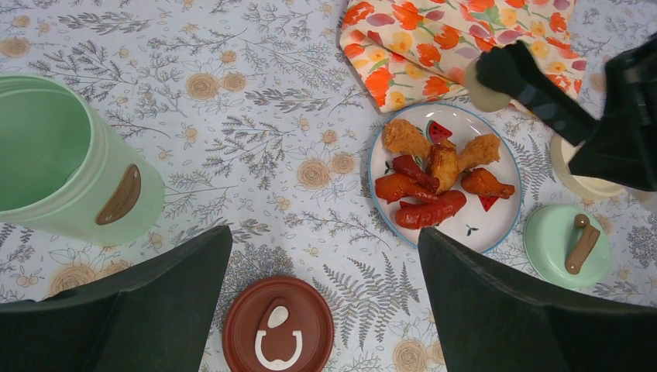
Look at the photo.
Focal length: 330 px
lateral gap from the jaws to the dark red lid at (281, 296): 0.049m to the left
fingertips to the food at (404, 166): 0.274m
the white plate at (479, 228) lateral side relative to the gripper: right
distance camera to the dark red lid at (281, 296): 0.351m
remaining stroke from the gripper tips to the white plate at (479, 228): 0.150m
